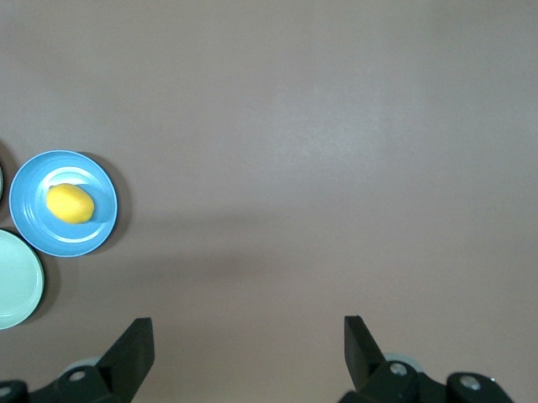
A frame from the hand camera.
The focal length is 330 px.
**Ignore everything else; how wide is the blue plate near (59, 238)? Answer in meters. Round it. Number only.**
0.19

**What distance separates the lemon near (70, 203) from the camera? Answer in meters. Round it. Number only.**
0.56

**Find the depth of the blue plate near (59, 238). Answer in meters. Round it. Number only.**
0.62

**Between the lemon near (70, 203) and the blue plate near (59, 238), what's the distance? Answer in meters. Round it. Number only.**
0.11

